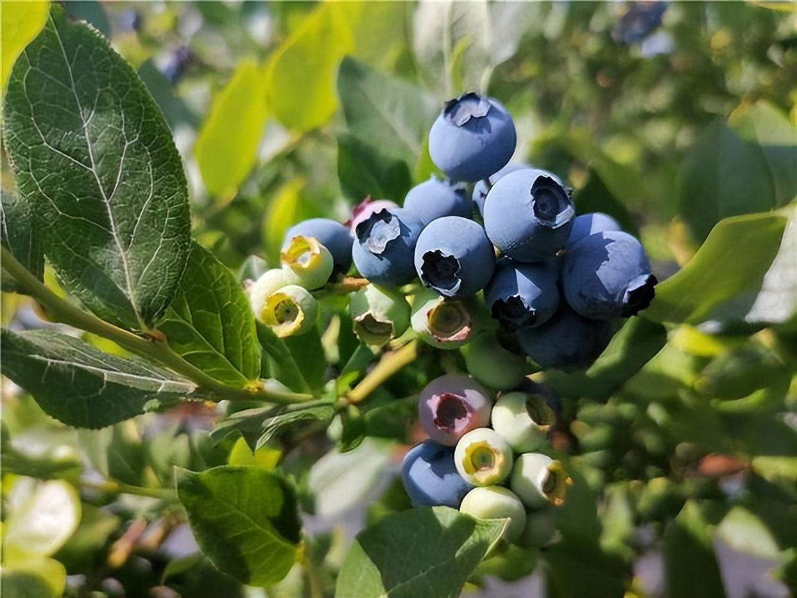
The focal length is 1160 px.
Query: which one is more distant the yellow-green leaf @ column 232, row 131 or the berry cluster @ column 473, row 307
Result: the yellow-green leaf
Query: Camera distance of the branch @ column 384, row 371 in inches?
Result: 8.3 inches
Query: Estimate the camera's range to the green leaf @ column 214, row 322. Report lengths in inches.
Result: 7.8 inches
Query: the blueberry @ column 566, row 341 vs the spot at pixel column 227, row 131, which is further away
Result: the spot at pixel column 227, row 131
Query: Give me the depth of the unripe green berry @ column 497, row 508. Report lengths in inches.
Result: 7.4 inches
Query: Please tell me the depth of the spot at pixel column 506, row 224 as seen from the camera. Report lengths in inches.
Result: 7.1 inches
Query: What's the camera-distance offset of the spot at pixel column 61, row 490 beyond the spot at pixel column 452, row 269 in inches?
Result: 2.2 inches
